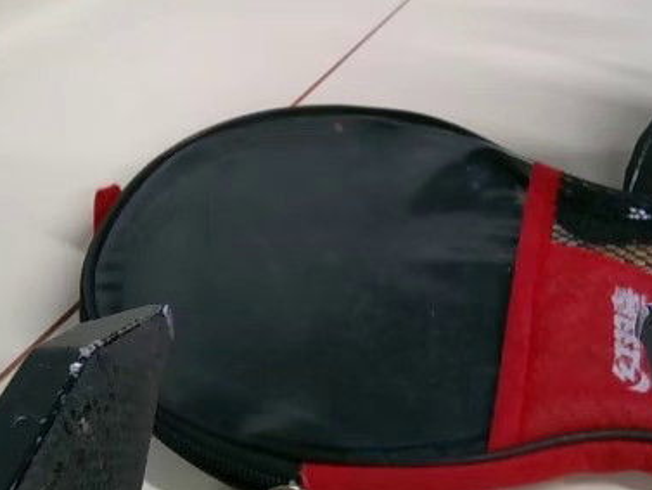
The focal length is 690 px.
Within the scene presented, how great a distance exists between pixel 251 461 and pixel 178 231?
0.100 meters

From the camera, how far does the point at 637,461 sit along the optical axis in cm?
19.3

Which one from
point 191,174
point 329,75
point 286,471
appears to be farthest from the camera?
point 329,75

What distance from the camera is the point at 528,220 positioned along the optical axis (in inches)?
9.86

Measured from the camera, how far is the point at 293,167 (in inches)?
11.17

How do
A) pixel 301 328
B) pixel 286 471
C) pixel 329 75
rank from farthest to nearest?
pixel 329 75 > pixel 301 328 > pixel 286 471

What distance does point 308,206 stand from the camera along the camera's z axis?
0.268m

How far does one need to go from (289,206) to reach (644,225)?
0.133 m

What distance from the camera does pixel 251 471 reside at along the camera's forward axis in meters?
0.188

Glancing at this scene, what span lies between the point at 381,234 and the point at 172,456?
109 millimetres

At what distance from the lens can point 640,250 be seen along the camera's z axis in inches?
9.49

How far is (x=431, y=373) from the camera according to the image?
0.705 ft

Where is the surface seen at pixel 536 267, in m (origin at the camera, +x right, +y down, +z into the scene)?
(0.073, 0.008, 0.235)

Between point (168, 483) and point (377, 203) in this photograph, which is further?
point (377, 203)

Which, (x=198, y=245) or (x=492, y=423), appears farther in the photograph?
(x=198, y=245)

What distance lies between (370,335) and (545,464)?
6.8cm

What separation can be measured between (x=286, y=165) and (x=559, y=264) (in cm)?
11.6

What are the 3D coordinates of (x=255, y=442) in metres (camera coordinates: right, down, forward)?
(-0.020, 0.057, 0.194)

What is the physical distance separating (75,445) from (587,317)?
0.186 meters

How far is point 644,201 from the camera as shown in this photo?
256 mm

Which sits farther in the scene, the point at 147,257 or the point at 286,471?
the point at 147,257

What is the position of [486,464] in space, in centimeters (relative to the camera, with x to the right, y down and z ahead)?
(4.5, 6.2, 18.8)

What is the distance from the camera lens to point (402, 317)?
23.0 cm
